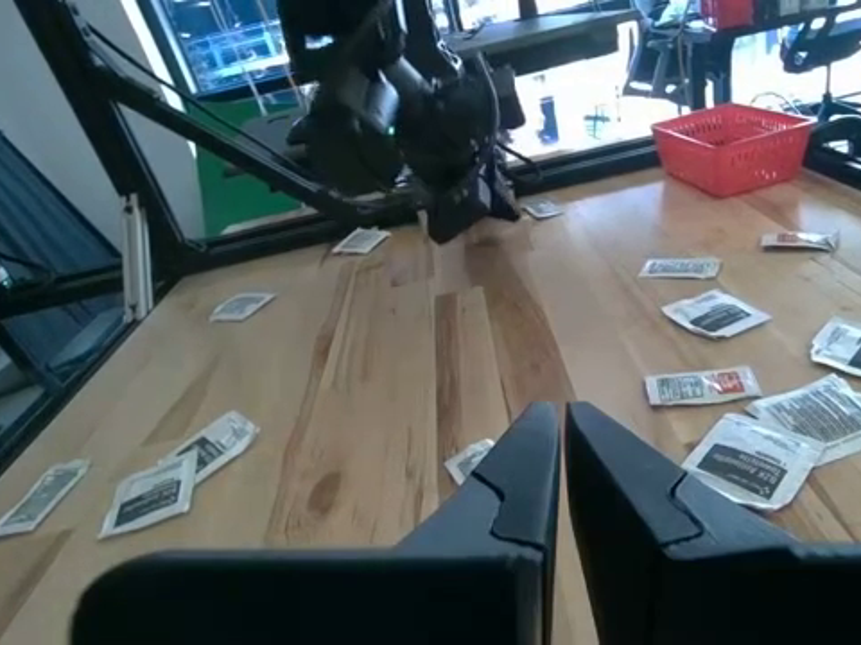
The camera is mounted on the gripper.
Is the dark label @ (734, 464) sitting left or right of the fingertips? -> right
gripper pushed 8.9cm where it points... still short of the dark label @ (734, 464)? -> yes
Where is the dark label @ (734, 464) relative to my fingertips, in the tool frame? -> right: 9.7cm, then down: 10.8cm, then forward: 14.6cm
